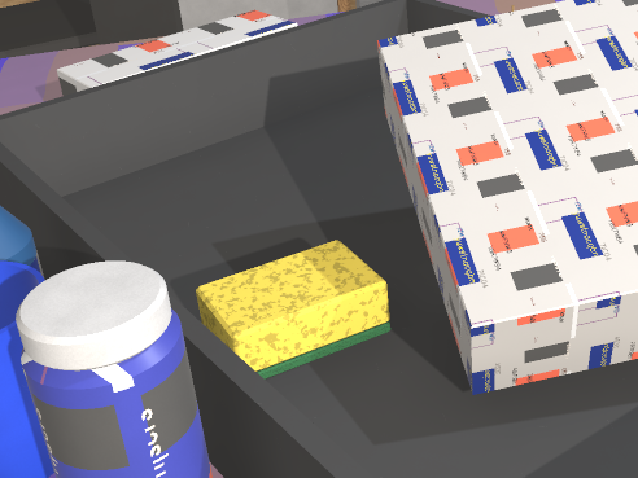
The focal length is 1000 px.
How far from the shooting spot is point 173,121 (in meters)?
0.79

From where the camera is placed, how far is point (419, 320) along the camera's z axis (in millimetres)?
566

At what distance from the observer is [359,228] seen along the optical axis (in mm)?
667

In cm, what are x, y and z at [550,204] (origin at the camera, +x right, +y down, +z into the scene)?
(11.3, -1.7, 48.7)

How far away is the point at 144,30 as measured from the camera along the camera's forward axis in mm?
1961

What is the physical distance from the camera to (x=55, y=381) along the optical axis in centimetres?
37.0

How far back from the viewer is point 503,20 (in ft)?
1.89

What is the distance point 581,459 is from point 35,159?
461 mm

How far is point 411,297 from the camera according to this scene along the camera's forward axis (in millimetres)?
588

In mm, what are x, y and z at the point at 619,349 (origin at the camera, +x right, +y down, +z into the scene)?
(146, 54, 485)

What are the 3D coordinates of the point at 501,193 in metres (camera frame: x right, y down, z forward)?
(0.090, -0.023, 0.495)

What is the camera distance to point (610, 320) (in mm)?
464

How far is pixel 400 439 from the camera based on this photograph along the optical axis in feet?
1.58
